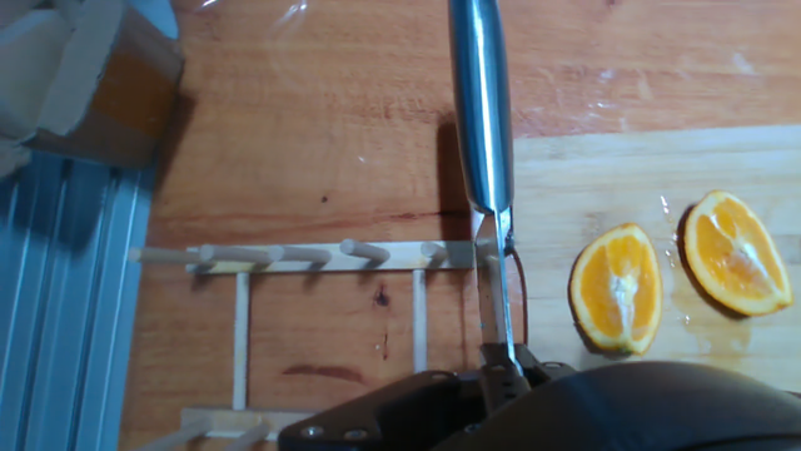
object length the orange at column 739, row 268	2.9 inches
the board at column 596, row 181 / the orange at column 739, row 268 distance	4.0 inches
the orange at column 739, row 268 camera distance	13.2 inches
